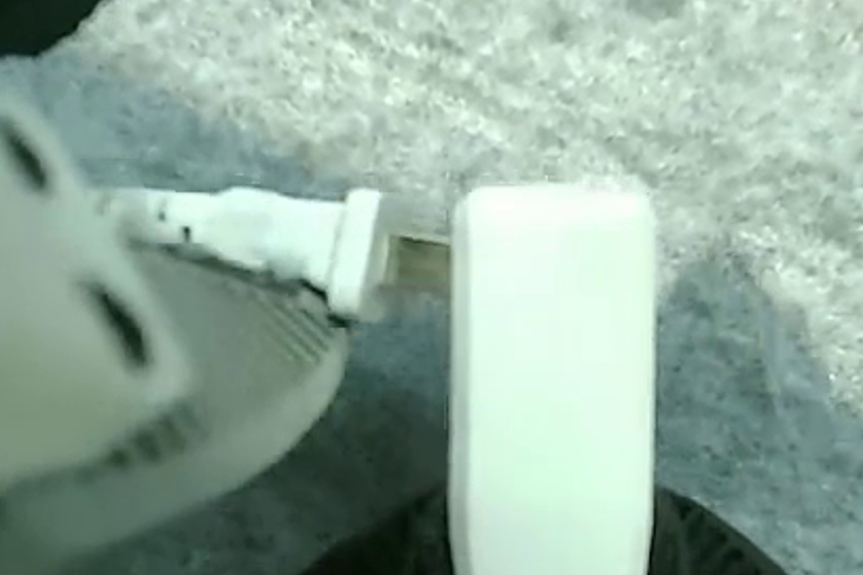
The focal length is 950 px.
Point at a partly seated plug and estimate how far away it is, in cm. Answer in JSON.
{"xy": [555, 261], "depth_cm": 10.5}
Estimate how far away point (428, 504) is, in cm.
11.0
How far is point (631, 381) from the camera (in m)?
0.105
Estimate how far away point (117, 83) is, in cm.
16.2
